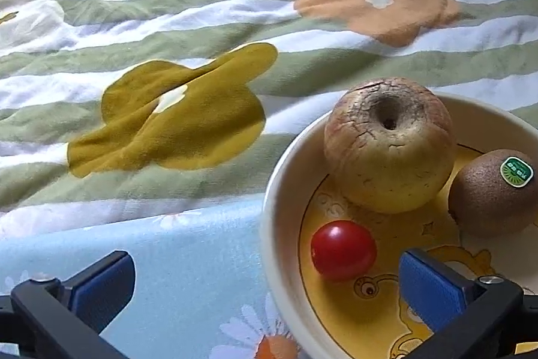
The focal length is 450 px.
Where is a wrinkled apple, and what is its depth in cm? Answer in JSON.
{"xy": [388, 145], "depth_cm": 20.7}
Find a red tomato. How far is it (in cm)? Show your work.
Pixel: (343, 250)
Endpoints: (311, 260), (374, 239)
Apparent span = √((374 - 311)² + (260 - 239)²) = 66 px
True span ≈ 3.3 cm
Distance from the camera = focal length × true span / apparent span = 450 × 3.3 / 66 = 22.5 cm
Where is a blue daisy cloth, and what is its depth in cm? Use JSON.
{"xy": [183, 261], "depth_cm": 24.1}
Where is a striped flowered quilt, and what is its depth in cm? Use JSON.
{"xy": [152, 38], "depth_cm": 68.8}
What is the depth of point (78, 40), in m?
0.702
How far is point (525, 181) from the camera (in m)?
0.215
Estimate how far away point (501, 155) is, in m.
0.229
